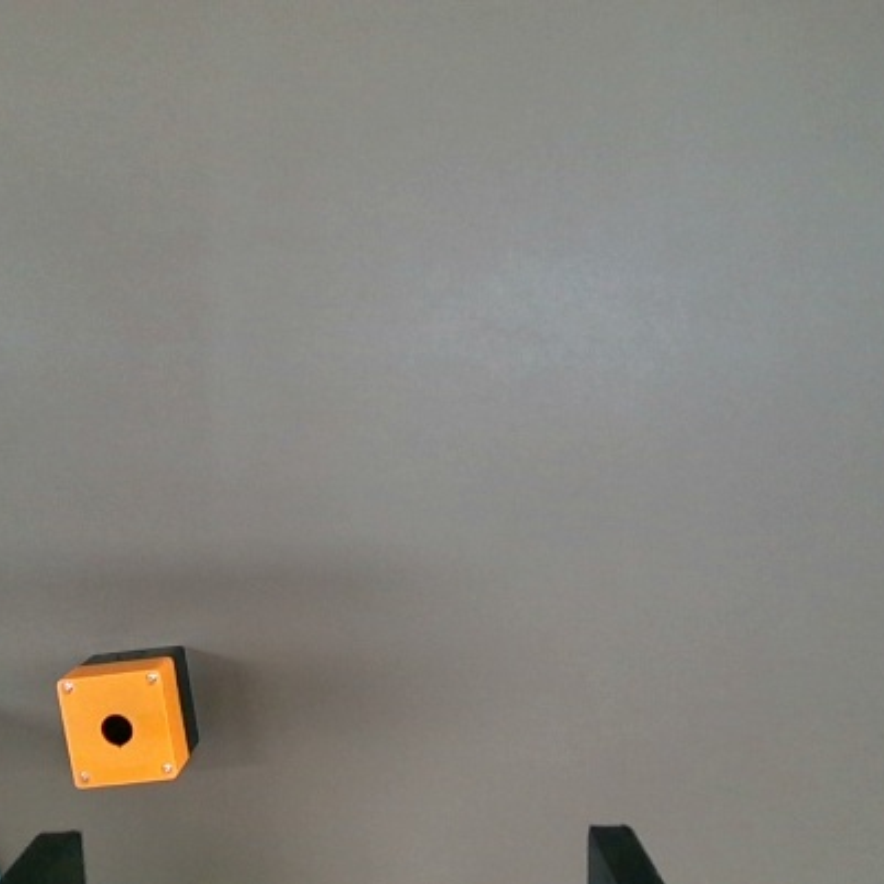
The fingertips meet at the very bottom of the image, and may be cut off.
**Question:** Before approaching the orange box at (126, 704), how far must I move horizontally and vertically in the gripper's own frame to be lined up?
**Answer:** 16.2 cm left / 10.0 cm down.

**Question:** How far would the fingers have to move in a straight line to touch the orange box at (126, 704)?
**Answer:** About 43.7 cm.

